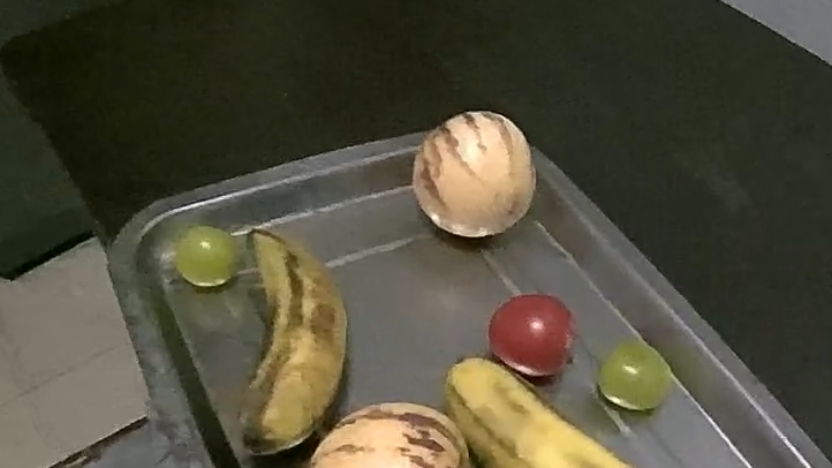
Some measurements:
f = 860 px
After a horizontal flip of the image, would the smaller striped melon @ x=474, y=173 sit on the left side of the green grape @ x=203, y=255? yes
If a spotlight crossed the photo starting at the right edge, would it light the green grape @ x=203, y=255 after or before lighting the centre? after
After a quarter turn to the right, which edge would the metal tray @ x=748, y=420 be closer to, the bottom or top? bottom
